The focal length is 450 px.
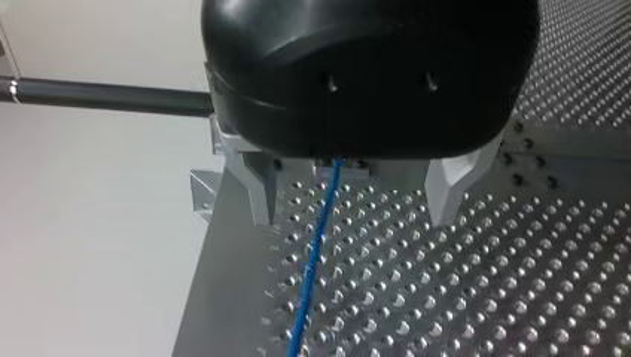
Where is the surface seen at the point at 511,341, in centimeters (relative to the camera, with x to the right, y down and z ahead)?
(11.6, 9.0, 27.5)

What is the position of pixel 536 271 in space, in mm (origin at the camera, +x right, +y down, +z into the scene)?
(152, 56, 321)

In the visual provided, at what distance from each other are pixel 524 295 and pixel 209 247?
0.22 meters

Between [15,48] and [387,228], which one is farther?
[15,48]

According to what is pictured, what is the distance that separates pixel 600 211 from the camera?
0.38 metres

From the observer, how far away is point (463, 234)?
0.34 metres

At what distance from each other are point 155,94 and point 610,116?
0.51m

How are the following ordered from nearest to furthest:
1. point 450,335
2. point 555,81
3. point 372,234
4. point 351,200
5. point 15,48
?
1. point 450,335
2. point 372,234
3. point 351,200
4. point 555,81
5. point 15,48

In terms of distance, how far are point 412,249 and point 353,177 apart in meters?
0.09

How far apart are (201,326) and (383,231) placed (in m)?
0.15

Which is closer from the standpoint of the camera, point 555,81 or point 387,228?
point 387,228

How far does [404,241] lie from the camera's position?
33.2 centimetres

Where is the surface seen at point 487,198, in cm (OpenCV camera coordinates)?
(14.0, 0.5, 38.1)

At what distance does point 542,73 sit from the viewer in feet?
1.89

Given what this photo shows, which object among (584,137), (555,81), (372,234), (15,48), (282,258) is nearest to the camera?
(282,258)

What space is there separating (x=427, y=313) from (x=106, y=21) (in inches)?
50.53

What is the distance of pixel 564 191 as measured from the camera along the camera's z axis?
0.40m

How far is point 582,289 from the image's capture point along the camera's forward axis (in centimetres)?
31.1

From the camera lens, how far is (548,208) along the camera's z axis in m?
0.38

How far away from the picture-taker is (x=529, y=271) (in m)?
0.32

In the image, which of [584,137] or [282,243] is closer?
[282,243]

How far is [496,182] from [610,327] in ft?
0.48

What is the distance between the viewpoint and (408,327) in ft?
0.91
